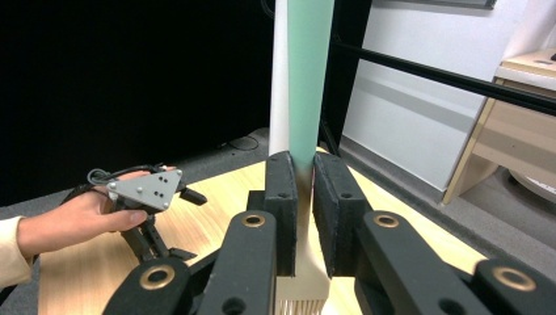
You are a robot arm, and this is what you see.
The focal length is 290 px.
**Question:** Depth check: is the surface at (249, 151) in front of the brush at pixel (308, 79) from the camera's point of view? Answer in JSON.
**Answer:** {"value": false}

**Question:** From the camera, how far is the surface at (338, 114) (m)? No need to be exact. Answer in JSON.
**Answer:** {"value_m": 1.54}

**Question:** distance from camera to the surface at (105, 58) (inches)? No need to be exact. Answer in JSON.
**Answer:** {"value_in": 48}

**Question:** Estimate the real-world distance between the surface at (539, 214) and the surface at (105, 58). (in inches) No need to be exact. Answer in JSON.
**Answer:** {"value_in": 87}

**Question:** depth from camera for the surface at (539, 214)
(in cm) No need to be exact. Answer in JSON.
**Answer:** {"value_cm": 145}

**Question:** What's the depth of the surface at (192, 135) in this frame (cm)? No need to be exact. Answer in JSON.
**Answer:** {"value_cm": 165}

